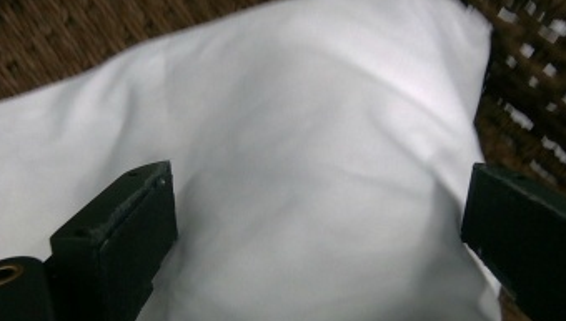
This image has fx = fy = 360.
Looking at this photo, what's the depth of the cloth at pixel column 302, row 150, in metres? around 0.115 m
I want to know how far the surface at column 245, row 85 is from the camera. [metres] around 0.130 m
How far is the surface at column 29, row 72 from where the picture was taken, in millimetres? around 178 mm
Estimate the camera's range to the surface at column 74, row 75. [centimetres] around 17.7 cm
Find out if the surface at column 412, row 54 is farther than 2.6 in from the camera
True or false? true
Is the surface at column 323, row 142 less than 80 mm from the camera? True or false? false
